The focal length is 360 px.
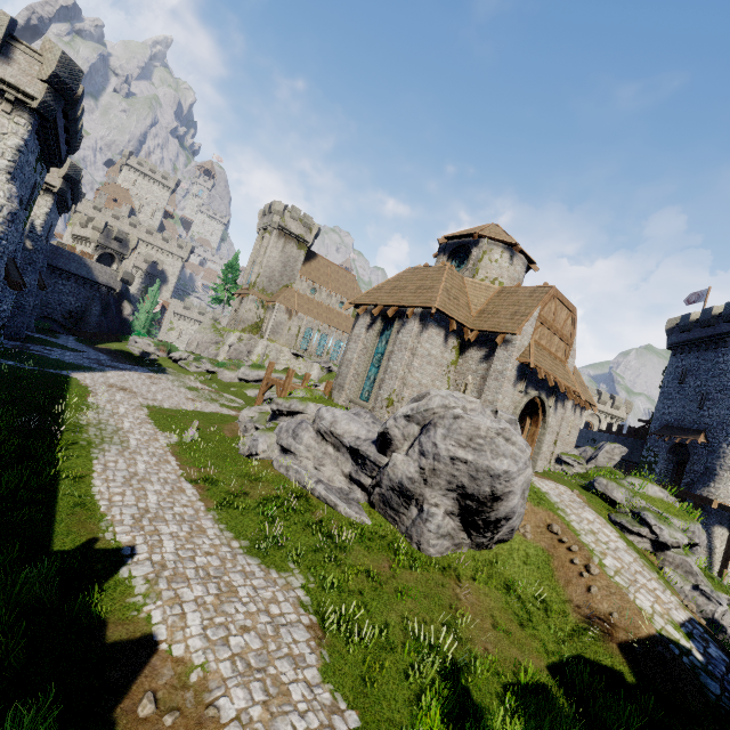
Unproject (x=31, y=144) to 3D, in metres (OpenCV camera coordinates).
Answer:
(-17.77, -11.75, 19.44)

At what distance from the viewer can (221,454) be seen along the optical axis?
59.1ft

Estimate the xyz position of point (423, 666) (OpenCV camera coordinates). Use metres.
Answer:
(1.33, 6.83, 8.27)

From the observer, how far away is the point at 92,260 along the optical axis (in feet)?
181

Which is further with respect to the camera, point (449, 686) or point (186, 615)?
point (449, 686)

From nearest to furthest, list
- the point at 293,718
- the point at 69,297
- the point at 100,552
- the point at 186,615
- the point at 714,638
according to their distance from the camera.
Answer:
the point at 293,718 < the point at 186,615 < the point at 100,552 < the point at 714,638 < the point at 69,297

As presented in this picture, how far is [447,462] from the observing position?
1179 cm

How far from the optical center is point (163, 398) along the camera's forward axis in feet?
86.5

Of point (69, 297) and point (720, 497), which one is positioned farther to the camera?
point (69, 297)

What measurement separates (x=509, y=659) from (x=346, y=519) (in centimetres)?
643

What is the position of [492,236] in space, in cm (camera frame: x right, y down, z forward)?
(729, -736, 2092)

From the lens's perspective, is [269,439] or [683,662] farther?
[269,439]

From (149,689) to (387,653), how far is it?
4851 millimetres

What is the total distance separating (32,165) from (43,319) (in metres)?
35.0

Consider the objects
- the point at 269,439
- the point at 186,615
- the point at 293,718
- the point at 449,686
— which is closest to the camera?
the point at 293,718

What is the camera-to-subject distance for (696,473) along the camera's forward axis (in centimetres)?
3086

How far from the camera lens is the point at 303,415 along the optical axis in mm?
18844

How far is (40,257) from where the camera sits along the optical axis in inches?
1357

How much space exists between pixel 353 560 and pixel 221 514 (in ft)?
14.9

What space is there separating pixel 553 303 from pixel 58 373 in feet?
102

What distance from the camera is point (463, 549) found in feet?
41.7

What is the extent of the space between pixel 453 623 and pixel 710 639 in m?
7.55

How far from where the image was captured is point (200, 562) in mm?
9234
